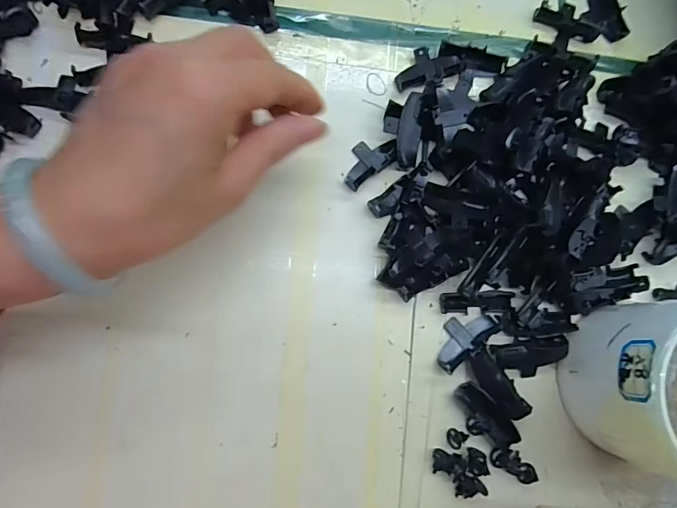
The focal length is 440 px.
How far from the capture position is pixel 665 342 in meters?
0.189

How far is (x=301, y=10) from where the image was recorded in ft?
0.892

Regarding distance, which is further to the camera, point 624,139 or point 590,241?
point 624,139

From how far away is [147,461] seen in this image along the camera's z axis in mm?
226

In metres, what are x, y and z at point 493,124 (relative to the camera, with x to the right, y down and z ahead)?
(0.087, -0.072, 0.246)

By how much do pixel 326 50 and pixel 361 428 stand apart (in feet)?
0.729

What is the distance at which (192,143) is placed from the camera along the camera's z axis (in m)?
0.154

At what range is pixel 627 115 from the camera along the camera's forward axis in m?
0.279

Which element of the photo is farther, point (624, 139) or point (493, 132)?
point (624, 139)

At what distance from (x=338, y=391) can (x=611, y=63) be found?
27.5 cm

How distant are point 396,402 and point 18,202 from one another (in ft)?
0.644

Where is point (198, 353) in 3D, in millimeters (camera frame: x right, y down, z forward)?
(-76, 54, 237)

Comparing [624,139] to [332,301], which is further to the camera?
[624,139]

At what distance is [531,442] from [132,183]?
0.795 feet

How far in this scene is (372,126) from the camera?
264 mm

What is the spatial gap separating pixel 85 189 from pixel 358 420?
17.4 cm

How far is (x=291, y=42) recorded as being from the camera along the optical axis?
0.267 m

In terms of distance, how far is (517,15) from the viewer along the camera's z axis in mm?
284

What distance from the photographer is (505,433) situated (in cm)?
24.0

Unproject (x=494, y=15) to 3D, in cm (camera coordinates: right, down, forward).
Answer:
(10.1, -15.4, 28.3)

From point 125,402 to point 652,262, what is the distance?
0.309m
